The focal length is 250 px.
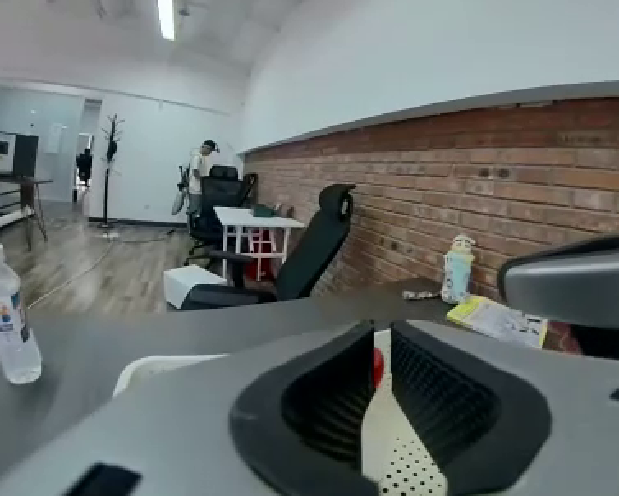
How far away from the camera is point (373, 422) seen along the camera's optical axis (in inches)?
12.52

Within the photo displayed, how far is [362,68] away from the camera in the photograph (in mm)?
1058

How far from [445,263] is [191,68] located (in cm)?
505.9

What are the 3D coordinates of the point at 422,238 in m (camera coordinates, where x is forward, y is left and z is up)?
(0.945, -0.457, 0.027)

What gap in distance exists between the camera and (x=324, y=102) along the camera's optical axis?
1414 millimetres

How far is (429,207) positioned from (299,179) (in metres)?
1.377

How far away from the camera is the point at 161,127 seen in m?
3.844

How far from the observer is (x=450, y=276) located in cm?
69.6

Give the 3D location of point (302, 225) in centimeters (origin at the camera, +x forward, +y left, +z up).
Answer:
(198.1, 5.4, 17.1)

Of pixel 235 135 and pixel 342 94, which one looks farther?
pixel 235 135

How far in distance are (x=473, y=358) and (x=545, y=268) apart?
0.062m

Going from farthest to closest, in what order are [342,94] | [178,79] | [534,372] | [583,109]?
[178,79]
[342,94]
[583,109]
[534,372]

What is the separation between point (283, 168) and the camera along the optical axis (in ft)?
8.080

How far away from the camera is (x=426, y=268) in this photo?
0.937 m

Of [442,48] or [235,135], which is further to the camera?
[235,135]

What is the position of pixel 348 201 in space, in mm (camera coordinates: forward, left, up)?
(1207, -189, 230)

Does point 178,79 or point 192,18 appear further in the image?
point 178,79

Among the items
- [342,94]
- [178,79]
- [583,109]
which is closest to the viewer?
[583,109]

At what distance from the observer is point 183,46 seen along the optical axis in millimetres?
3523

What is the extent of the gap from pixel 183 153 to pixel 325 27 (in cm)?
349.4

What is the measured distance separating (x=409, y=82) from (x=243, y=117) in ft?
12.966

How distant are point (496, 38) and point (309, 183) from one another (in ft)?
5.160

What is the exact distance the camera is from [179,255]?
316.3 centimetres
